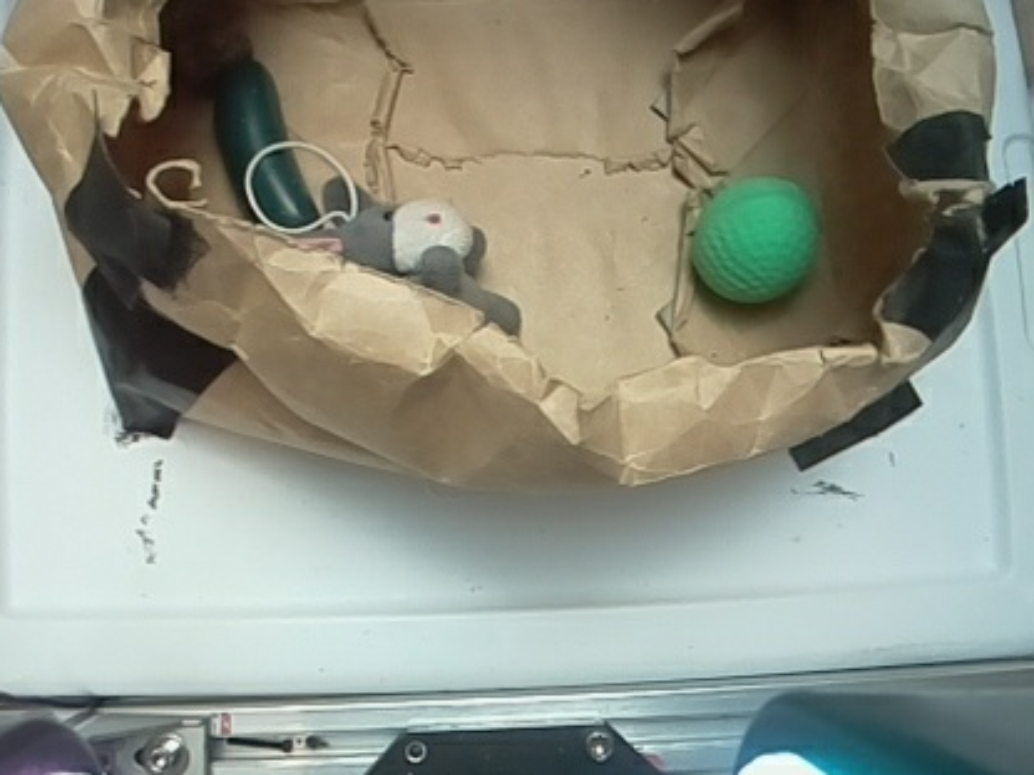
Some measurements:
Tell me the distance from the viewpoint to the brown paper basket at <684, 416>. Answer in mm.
190 mm.
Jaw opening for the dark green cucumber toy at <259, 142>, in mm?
24 mm.
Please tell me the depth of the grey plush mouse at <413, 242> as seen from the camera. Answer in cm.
25.3 cm.
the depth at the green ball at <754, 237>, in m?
0.270 m.
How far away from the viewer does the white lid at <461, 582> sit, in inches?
11.5 in.
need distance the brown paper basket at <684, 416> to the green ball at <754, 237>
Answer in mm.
117 mm.
